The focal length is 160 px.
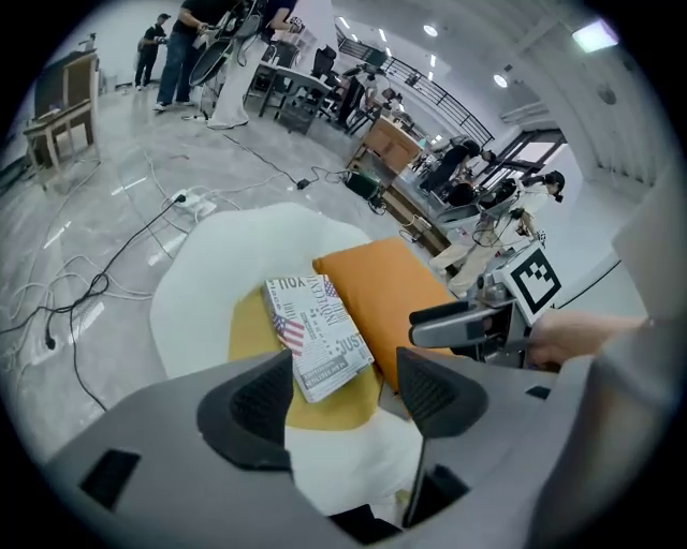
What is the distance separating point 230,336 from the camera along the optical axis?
0.240m

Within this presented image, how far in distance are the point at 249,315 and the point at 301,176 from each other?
1.155 m

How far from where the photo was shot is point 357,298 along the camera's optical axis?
396 millimetres

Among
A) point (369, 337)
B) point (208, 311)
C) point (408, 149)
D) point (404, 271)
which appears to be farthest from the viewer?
point (408, 149)

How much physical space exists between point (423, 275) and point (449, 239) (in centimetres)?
167.8

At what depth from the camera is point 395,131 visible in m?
1.315

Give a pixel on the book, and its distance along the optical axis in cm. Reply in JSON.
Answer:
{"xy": [319, 336], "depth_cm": 29.4}

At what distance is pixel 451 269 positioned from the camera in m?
1.743

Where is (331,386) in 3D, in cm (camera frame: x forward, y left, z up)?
(24.5, 2.3, -19.8)

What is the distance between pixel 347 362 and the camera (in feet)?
0.946

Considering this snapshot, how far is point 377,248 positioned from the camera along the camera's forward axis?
1.674ft

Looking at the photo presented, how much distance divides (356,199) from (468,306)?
1.359 meters

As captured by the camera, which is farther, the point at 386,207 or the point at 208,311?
the point at 386,207

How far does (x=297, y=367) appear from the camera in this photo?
0.238m

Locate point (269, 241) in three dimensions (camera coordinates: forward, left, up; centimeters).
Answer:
(35.8, 17.6, 7.1)

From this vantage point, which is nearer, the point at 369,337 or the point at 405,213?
the point at 369,337

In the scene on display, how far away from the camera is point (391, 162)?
1.549 metres

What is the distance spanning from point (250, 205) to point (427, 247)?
1.738 m
